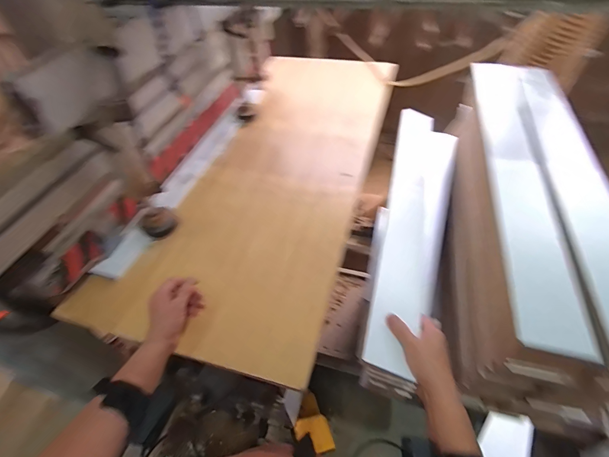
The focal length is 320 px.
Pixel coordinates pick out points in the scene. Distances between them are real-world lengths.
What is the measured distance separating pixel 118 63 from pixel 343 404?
4.380ft

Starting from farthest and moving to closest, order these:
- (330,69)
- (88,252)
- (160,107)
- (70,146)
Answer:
1. (330,69)
2. (160,107)
3. (88,252)
4. (70,146)

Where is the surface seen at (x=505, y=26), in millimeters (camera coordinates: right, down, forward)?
(490, -493, 786)

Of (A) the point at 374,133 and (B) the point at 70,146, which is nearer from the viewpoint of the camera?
(B) the point at 70,146

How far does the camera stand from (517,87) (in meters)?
0.755

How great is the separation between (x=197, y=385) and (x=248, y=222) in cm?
68.3

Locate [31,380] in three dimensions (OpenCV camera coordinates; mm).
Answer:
(-906, 503, 1070)

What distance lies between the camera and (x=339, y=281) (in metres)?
1.358

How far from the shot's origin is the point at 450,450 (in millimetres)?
371

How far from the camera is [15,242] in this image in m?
0.491

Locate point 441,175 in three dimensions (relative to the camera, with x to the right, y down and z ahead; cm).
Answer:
(34.6, -13.2, 81.2)

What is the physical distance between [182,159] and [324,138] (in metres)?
0.384

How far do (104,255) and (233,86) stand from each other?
2.115 feet

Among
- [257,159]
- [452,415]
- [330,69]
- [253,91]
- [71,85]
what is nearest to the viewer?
[452,415]

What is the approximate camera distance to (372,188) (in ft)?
3.023

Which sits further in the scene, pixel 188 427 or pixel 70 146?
pixel 188 427

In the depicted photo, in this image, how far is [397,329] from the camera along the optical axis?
45.9 centimetres

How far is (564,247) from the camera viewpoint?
45.2 cm

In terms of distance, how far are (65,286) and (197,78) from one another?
1.985 ft

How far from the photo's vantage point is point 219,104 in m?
0.943

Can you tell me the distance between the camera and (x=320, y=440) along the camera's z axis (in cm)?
113.6

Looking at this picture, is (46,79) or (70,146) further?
(70,146)

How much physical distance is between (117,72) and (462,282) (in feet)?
2.369
